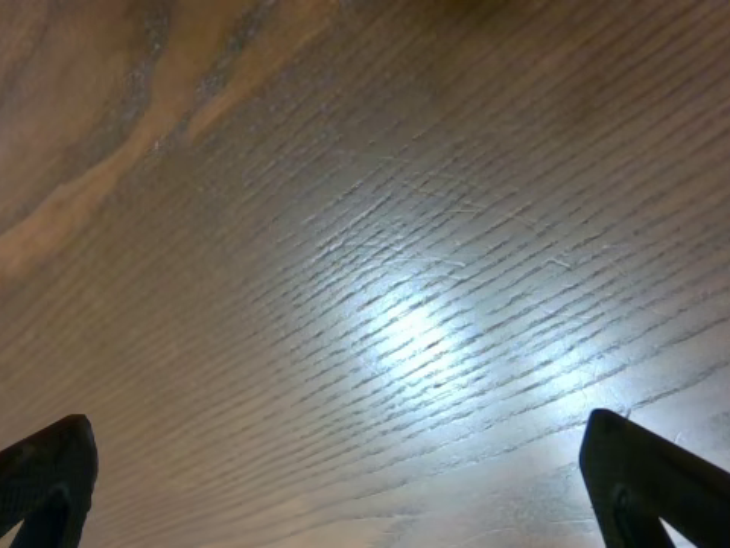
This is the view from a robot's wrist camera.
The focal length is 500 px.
1. So how far away from us is the spot at 394,116 in this picture?
(a) 5.8 inches (b) 11.2 inches
a
2. What's the distance from my viewpoint to the spot at 85,279?
(a) 3.5 inches (b) 7.3 inches
b
3. How far off is the spot at 206,137 from whoever took this picture?
(a) 2.3 inches (b) 6.1 inches (c) 3.8 inches
b
4. Need to know the nearer one: the spot at 443,55 or the spot at 548,259.
(a) the spot at 548,259 (b) the spot at 443,55
b
5. i need the depth for the spot at 391,197
(a) 2.1 inches (b) 6.2 inches (c) 1.2 inches (d) 3.6 inches
b
6. What depth does the camera see the spot at 400,46 at?
(a) 39.7 inches (b) 10.5 inches (c) 5.4 inches (d) 20.4 inches
c
7. How long would a straight line from the spot at 400,46 to the spot at 206,137 be?
(a) 2.6 inches (b) 1.3 inches
a
